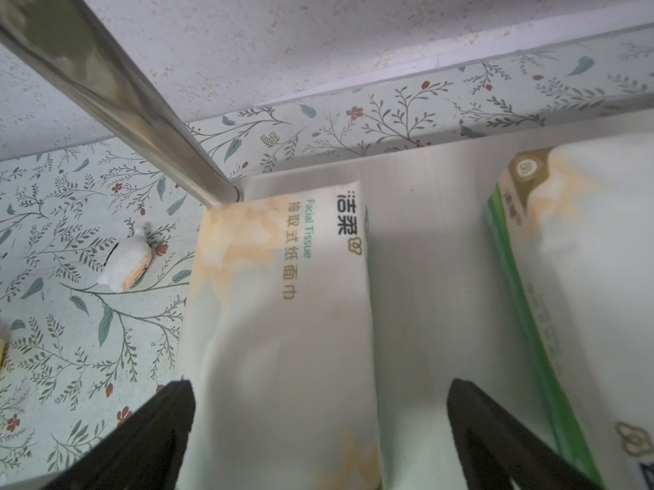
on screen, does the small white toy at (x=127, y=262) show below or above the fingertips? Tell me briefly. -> In the image, the small white toy at (x=127, y=262) is above the fingertips.
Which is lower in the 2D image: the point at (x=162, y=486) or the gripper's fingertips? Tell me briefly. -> In the 2D image, the point at (x=162, y=486) appears lower than the gripper's fingertips.
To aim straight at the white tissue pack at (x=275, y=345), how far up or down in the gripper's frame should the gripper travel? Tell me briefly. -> Estimate: 0.4 cm up.
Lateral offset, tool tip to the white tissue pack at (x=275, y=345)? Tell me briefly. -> Something like 1.9 cm left.
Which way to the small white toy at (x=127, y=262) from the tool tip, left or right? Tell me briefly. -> Easy: left.
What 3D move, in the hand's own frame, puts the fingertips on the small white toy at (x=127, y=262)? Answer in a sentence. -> It's 19.8 cm left, 5.5 cm down and 17.8 cm forward.
